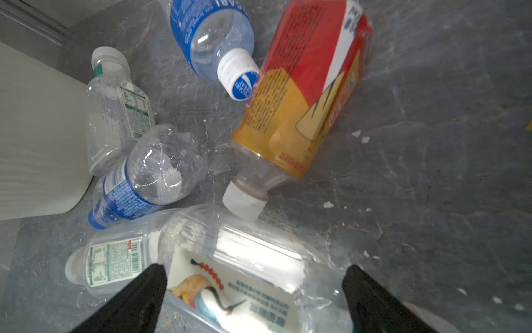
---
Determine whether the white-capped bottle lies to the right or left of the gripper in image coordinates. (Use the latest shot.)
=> left
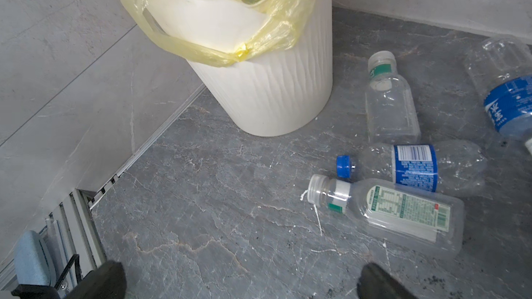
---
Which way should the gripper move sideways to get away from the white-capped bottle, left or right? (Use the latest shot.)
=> left
